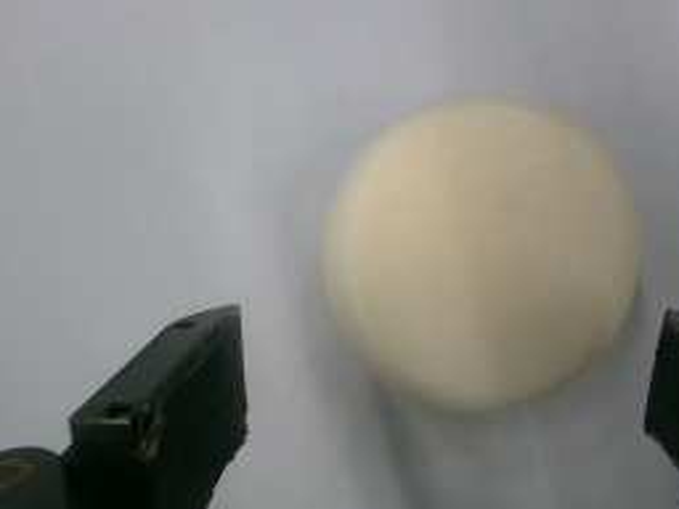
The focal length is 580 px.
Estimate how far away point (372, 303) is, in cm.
11.4
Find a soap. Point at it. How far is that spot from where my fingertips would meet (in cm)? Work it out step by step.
Where the fingertips would meet: pixel (434, 351), depth ≈ 11.2 cm
Soap: pixel (481, 242), depth ≈ 11.2 cm
Ahead = object depth − fingertip depth = 11.2 − 11.2 = 0.0 cm
Right of the fingertips ≈ 0.9 cm
Down from the fingertips ≈ -2.1 cm
Distance = √(ahead² + right² + down²) = √(0.0² + 0.9² + (-2.1)²) = 2.3 cm
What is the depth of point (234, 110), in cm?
14.7
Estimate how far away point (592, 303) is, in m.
0.114
